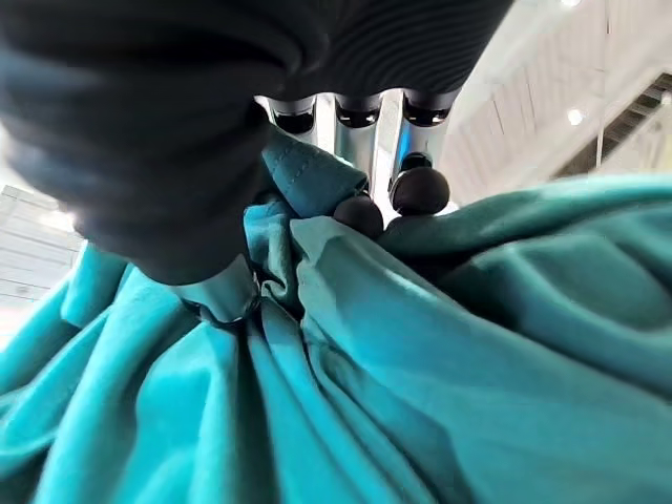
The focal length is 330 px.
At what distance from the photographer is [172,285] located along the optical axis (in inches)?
3.11

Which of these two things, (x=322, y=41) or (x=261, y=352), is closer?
(x=322, y=41)

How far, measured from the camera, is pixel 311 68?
6.5 cm

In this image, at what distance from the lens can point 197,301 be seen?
0.09 metres

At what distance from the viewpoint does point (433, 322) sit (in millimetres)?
77

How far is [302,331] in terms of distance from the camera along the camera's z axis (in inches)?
3.42

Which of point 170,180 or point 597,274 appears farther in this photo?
point 597,274

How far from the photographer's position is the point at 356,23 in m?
0.06

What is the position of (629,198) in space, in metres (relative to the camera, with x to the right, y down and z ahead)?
(0.083, -0.018, 0.088)

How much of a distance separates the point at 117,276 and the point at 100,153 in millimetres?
82

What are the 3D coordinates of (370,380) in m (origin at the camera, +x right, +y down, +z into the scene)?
(0.012, 0.027, 0.079)

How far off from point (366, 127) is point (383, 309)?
0.215 ft

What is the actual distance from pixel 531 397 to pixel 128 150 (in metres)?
0.09

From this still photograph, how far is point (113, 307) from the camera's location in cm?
10.1

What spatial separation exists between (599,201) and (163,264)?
4.37 inches

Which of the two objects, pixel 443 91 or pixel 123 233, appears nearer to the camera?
pixel 123 233

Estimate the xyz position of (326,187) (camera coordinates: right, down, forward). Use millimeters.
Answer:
(2, -26, 108)

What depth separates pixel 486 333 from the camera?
0.245ft

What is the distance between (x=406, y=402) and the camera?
76 mm

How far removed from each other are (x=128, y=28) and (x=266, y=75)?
21mm

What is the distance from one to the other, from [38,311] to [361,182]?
123mm
